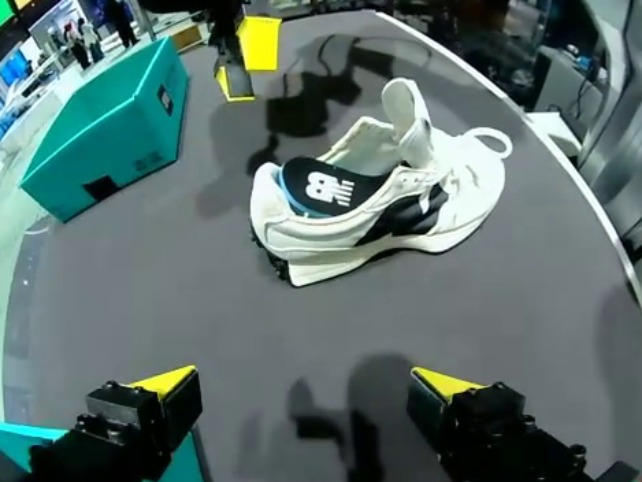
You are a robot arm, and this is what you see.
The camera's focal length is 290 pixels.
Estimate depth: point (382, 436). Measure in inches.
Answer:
about 8 inches
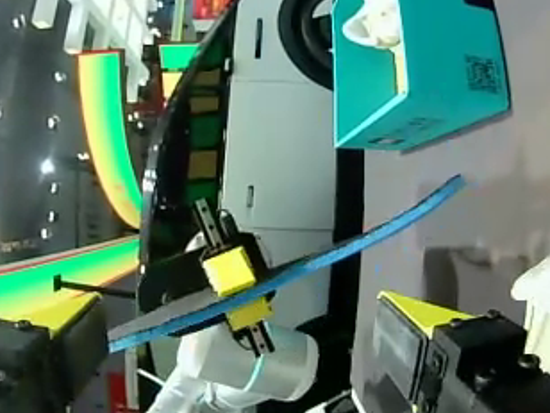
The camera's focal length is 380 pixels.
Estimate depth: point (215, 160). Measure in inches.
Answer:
about 109 inches
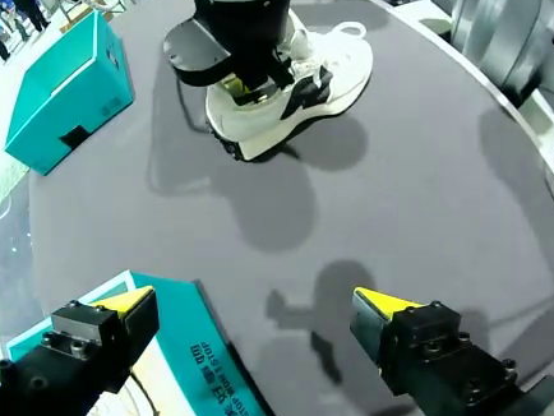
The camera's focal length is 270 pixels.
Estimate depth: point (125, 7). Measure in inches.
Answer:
about 82 inches
